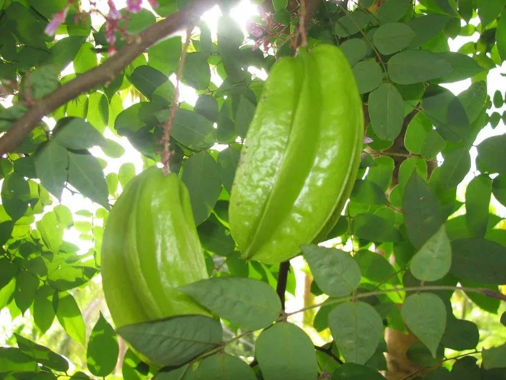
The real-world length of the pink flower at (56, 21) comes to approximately 1.6 centimetres.
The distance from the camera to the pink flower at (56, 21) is 34.0 centimetres.
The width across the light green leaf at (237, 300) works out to 2.1 centimetres.
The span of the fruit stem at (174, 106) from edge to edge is 0.3 centimetres.
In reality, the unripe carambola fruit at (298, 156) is 5.4 centimetres wide.
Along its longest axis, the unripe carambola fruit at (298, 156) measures 10.8 centimetres.
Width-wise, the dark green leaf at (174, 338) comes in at 2.1 centimetres.
